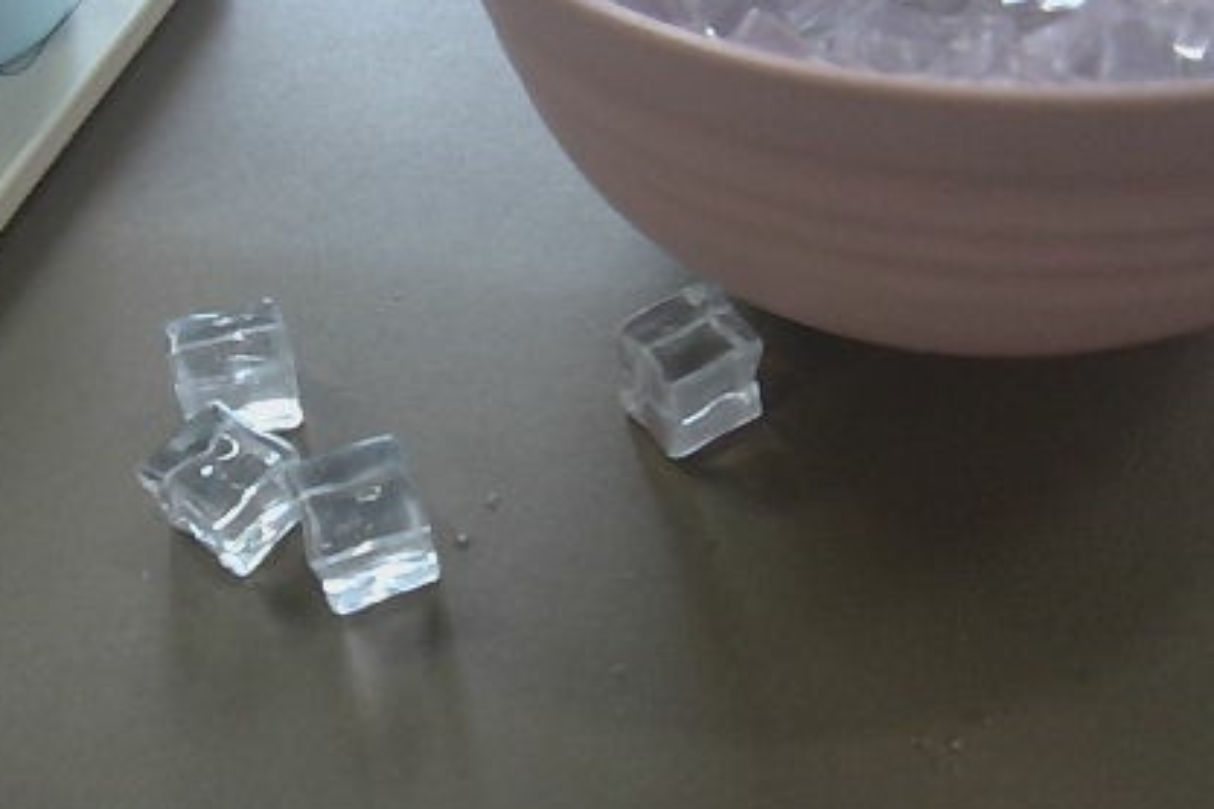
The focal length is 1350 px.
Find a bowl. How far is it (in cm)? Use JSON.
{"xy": [976, 219], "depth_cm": 16.9}
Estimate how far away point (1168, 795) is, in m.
0.20
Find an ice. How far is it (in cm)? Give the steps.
Position in the image: (691, 350)
Endpoints: (655, 304), (724, 435)
Apparent size = √((724 - 655)² + (435 - 304)²) = 148 px
Physical size ≈ 2.8 cm
Distance from the camera = focal length · physical size / apparent size = 1350 · 2.8 / 148 = 25.5 cm
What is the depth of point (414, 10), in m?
0.36
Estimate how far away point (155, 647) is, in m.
0.25
